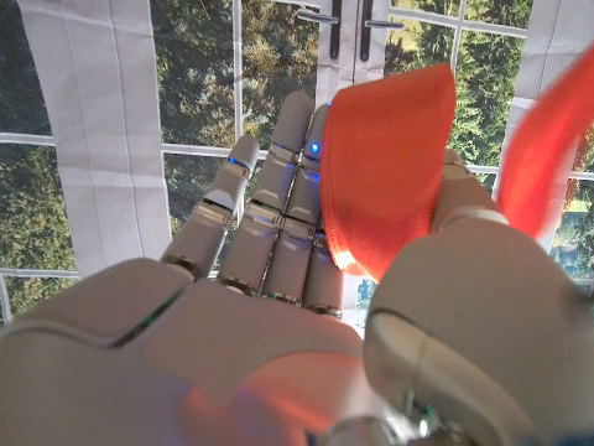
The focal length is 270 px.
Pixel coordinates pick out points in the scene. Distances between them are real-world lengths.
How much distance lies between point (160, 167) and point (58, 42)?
0.610 ft

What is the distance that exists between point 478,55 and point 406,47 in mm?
123

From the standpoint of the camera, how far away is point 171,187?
46.2cm

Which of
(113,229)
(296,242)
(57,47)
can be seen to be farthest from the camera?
(113,229)

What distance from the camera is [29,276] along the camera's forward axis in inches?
19.77

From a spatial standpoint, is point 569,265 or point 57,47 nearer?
point 57,47

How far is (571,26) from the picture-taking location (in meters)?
0.420

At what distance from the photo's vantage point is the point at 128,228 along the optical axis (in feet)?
1.578

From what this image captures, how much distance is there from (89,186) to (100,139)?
7.2cm

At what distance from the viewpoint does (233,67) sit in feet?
1.373

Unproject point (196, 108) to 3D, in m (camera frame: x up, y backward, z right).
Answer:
(0.158, -0.433, -0.148)

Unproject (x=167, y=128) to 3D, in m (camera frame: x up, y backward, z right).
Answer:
(0.132, -0.440, -0.193)

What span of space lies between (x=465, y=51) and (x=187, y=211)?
0.507 meters

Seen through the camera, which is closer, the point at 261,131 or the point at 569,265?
the point at 261,131

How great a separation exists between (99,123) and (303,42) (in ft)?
1.051

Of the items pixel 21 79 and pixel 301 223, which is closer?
pixel 301 223

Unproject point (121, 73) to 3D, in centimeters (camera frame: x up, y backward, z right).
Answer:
(19.6, -42.2, -24.6)

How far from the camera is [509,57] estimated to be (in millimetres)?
426

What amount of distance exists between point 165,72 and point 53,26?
14.0 cm

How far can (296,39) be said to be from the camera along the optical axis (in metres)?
0.409

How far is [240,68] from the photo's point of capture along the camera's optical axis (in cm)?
41.9

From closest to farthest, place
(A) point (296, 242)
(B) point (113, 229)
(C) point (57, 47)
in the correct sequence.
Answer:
(A) point (296, 242) < (C) point (57, 47) < (B) point (113, 229)

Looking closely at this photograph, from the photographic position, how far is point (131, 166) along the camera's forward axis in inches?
17.89
